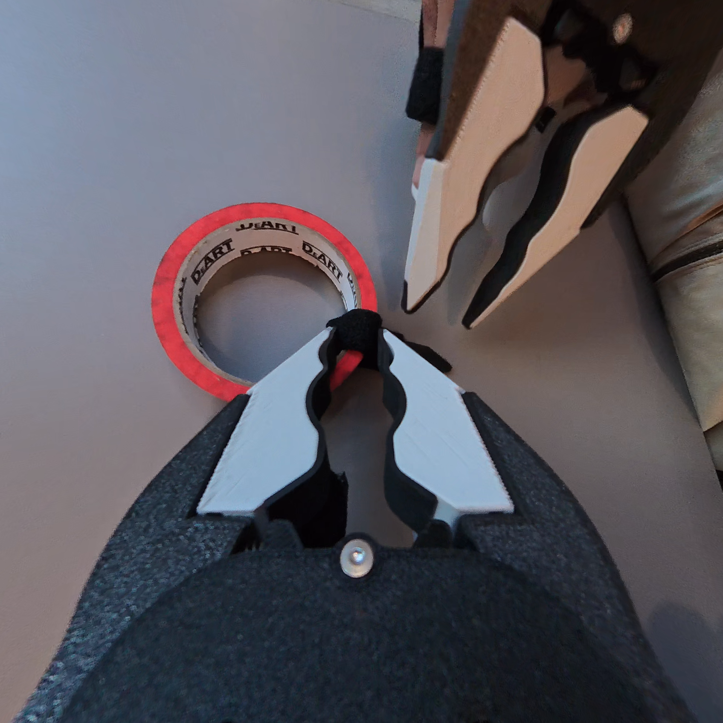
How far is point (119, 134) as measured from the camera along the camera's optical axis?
0.163 meters

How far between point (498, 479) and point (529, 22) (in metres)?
0.136

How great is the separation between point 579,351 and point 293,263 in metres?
0.206

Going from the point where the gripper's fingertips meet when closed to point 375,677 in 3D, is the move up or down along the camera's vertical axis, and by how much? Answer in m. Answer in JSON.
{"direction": "down", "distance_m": 0.056}

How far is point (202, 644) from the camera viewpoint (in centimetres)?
4.2

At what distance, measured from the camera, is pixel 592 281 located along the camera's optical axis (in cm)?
23.4

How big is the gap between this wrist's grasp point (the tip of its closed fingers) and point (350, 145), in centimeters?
13.8

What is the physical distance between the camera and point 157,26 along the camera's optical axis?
0.182 metres

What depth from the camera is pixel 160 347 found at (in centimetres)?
14.7

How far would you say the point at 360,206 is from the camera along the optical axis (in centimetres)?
19.4

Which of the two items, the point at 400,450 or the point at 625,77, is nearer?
the point at 400,450

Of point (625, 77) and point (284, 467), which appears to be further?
point (625, 77)

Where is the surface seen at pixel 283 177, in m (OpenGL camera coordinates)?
(-0.047, 0.111, -0.183)

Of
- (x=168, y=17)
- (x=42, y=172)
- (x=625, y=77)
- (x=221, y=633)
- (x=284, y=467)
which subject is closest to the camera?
(x=221, y=633)

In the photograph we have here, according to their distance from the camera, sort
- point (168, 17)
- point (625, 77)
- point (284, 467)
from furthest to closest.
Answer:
point (168, 17), point (625, 77), point (284, 467)

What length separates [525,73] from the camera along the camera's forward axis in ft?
0.332

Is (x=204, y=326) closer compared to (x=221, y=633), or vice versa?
(x=221, y=633)

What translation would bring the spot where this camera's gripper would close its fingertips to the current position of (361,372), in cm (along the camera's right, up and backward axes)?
(0.0, -2.1, -1.8)

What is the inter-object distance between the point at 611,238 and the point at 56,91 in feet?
1.241

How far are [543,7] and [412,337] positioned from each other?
5.25 inches

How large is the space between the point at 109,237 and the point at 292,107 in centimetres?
13.7

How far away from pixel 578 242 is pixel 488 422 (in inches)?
9.18

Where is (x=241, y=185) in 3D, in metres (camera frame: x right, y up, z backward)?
(-0.069, 0.102, -0.175)

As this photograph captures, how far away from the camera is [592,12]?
0.094 metres

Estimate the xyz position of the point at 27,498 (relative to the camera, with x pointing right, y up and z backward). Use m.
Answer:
(-0.135, -0.055, -0.123)

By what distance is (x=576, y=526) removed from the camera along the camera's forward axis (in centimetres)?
6.0

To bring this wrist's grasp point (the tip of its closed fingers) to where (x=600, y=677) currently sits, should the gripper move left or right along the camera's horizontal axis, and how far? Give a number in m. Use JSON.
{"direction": "right", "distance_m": 0.031}
